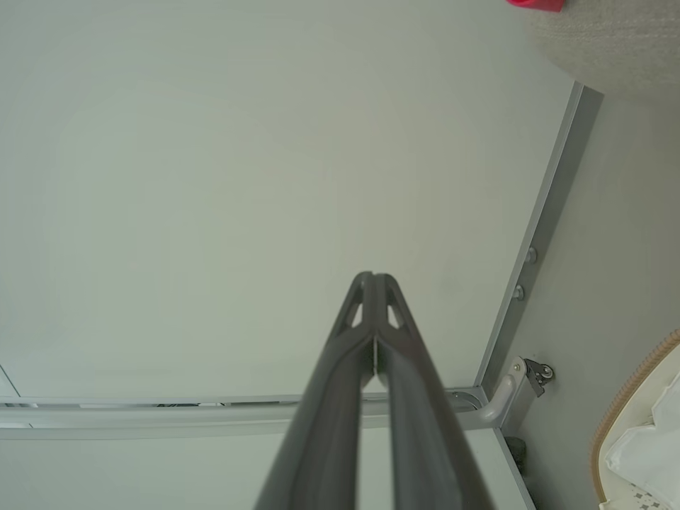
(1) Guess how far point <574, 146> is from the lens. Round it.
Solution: Roughly 63 centimeters.
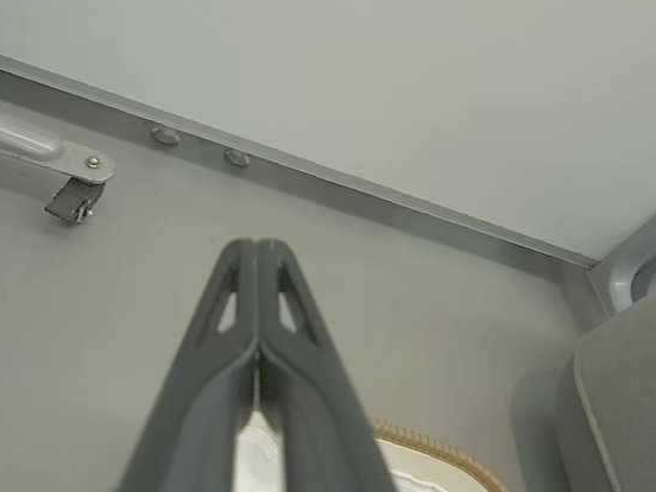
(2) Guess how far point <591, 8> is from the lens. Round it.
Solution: Roughly 62 centimeters.
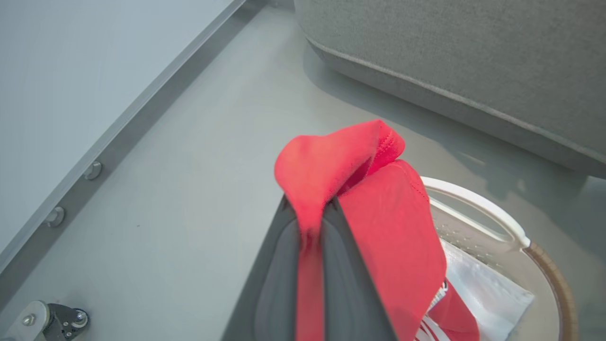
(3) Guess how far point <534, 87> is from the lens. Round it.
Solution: Roughly 23 centimeters.
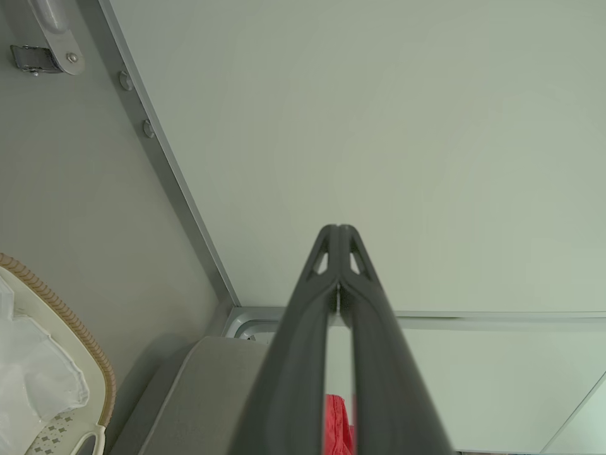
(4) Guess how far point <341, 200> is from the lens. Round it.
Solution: Roughly 65 centimeters.
